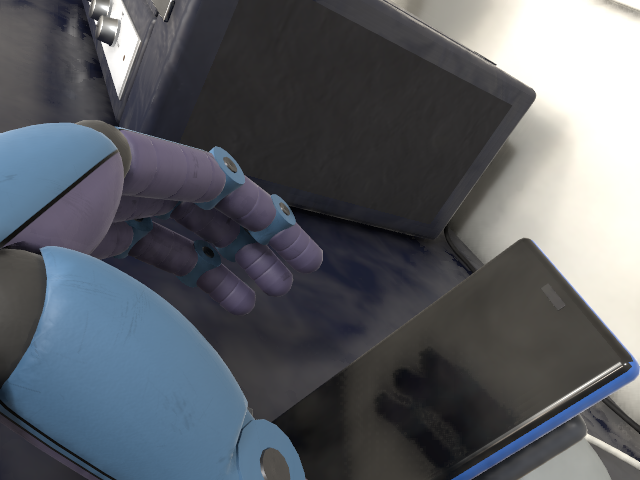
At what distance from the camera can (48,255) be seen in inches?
3.31

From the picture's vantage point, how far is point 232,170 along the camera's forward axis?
7.14 inches

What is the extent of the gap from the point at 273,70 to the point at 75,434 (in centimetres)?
34.5

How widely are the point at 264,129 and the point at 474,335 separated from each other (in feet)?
0.90

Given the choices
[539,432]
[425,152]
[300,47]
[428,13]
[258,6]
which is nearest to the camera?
[539,432]

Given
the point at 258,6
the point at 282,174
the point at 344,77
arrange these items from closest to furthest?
the point at 258,6
the point at 344,77
the point at 282,174

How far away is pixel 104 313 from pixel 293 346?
25.0 cm

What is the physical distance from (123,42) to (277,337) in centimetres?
29.5

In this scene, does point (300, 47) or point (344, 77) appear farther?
point (344, 77)

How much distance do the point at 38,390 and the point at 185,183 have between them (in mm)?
88

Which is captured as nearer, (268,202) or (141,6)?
(268,202)

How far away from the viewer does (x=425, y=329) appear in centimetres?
21.1

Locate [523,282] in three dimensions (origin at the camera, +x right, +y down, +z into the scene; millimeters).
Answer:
(72, 15, 191)

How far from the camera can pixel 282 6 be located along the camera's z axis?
365 mm

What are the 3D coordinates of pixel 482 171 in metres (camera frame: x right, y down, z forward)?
(0.164, -0.069, 0.547)

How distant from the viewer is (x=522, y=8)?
646mm

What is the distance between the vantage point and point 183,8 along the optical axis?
351mm

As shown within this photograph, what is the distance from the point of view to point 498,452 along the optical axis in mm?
161

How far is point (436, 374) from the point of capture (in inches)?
7.60

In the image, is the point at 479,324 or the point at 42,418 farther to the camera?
the point at 479,324

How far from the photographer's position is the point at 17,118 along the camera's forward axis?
1.268 ft

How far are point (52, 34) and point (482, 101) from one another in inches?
17.06

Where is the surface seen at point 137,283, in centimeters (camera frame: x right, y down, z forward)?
(-3.1, 0.7, 9.2)
